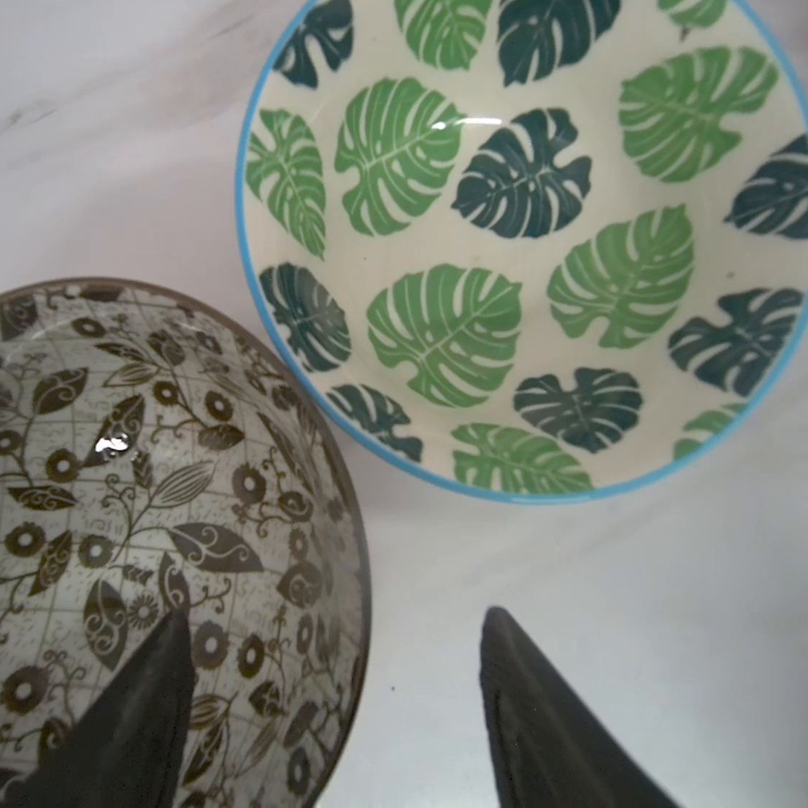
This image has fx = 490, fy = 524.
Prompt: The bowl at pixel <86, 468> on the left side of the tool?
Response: Yep

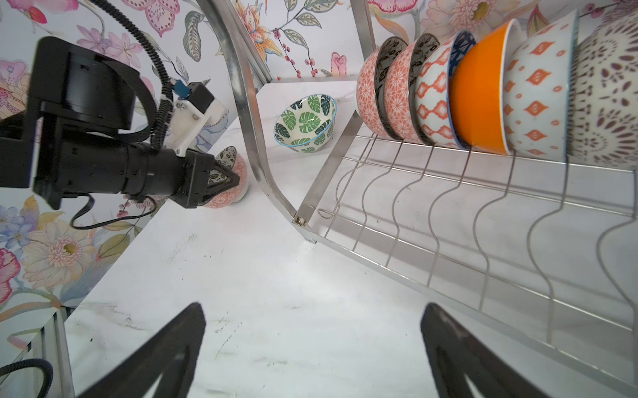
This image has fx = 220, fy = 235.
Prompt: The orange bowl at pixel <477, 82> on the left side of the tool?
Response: Nope

